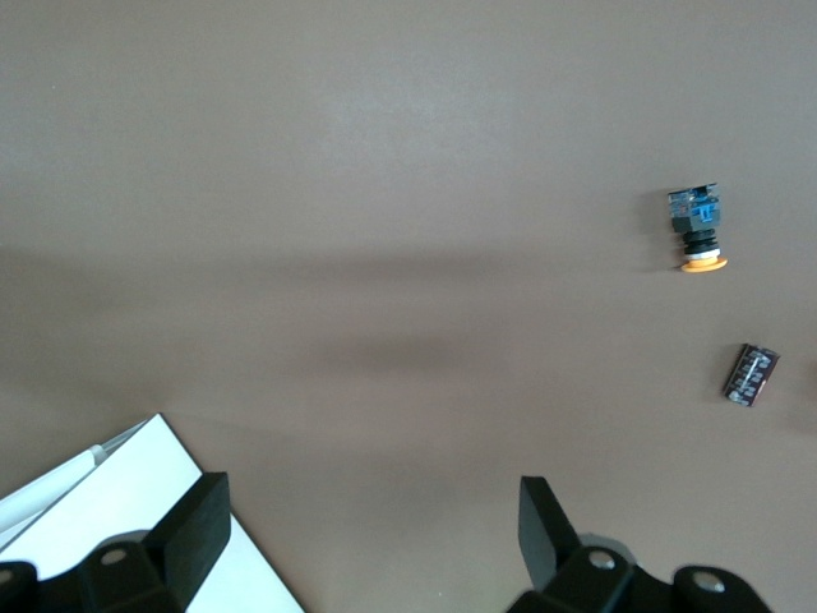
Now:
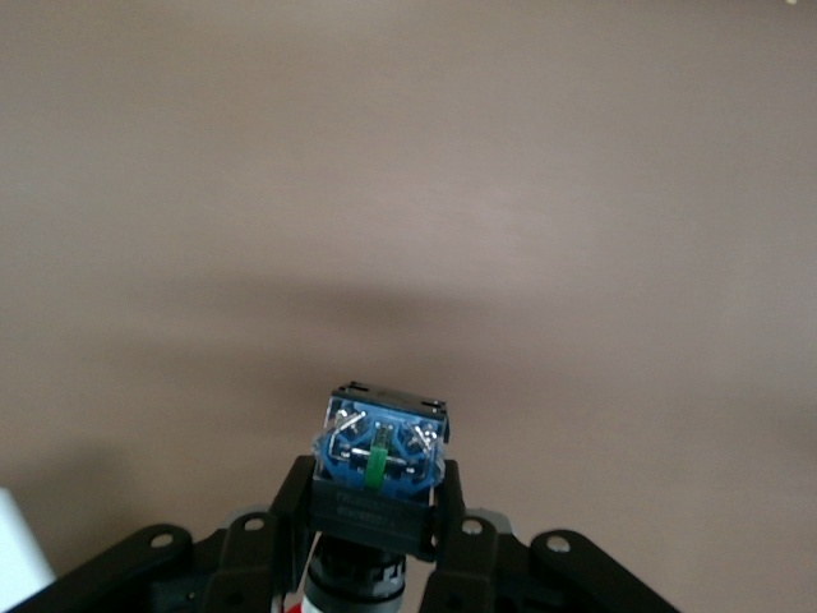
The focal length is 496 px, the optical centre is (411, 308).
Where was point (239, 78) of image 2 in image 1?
out of view
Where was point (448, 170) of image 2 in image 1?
[253, 25]
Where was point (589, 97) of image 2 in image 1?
out of view
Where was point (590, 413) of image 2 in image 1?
[416, 229]
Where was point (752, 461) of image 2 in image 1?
[562, 253]
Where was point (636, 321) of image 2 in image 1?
[442, 141]
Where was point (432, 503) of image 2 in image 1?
on the gripper
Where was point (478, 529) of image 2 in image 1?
on the gripper
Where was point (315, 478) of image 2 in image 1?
on the gripper
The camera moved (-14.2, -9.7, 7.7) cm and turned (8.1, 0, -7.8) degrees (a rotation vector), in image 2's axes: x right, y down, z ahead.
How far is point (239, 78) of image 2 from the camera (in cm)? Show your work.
Same point in image 1: out of view, so can't triangulate
Estimated depth ≈ 39.6 cm
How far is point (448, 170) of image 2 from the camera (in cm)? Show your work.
Same point in image 1: (253, 25)
Lens distortion: small
With the camera's turn undone = (253, 25) rotated by (-8.1, 0, 7.8) degrees = (296, 94)
Disparity in x = 296 - 448 = -152 px
Pixels from centre = 296 - 411 = -115 px
Depth = (focal length × move right - pixels from centre × move ahead) / disparity = (496 × (-14.2) - (-115) × 7.7) / (-152) = (-7043.2 - (-885.5)) / (-152) = -6157.7 / (-152) = 40.5 cm
